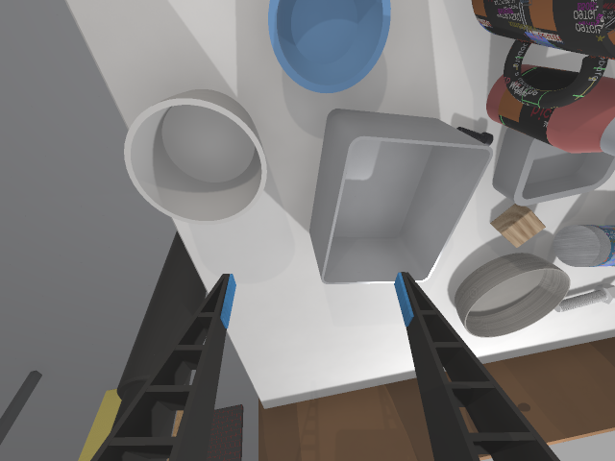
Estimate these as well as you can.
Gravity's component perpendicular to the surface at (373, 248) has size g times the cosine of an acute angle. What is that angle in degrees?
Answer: 90
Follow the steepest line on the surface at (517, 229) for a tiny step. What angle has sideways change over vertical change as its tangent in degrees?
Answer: 89
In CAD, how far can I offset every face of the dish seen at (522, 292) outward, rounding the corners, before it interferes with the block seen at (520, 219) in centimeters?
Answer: 2.7
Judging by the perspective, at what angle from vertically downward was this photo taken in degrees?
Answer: 37
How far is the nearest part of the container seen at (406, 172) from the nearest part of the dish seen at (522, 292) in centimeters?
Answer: 13.1
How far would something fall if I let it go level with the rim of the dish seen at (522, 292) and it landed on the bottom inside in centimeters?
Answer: 3.1
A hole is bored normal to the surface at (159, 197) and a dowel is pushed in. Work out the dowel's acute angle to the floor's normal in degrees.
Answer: 86
